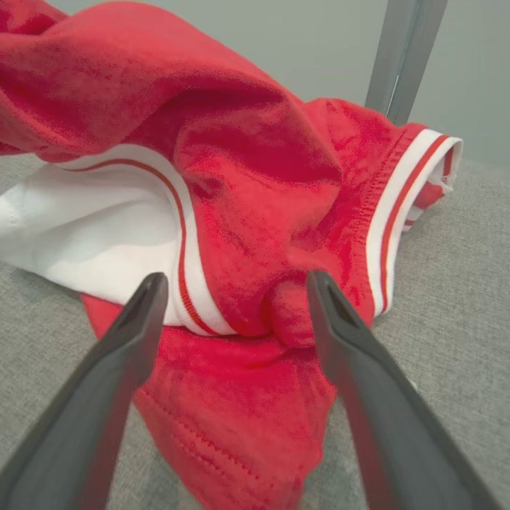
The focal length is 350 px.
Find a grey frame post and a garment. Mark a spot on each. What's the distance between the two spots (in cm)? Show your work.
Grey frame post: pixel (417, 25), depth ≈ 43.9 cm
Garment: pixel (219, 183), depth ≈ 12.9 cm
Offset across the image ≈ 36.9 cm
Depth offset = 43.9 - 12.9 = 31.0 cm
Straight-line distance = √(offset across the image² + depth offset²) = √(36.9² + 31.0²) = 48.2 cm
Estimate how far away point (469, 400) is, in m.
0.132
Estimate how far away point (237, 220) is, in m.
0.125
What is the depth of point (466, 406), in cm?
13.1
